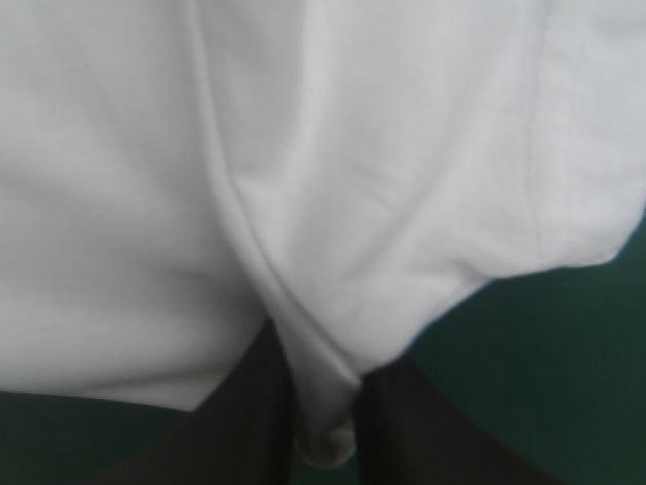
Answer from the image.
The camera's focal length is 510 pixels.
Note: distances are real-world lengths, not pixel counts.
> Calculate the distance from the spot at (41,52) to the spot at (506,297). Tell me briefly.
0.109 m or so.
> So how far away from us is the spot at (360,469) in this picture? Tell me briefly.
Somewhere near 0.111 m.
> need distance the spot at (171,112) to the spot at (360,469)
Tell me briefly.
roughly 0.085 m
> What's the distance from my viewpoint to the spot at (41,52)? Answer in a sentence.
I'd estimate 0.098 m.
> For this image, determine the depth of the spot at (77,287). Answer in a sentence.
It's roughly 0.114 m from the lens.
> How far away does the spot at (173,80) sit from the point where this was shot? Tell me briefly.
Maybe 0.102 m.
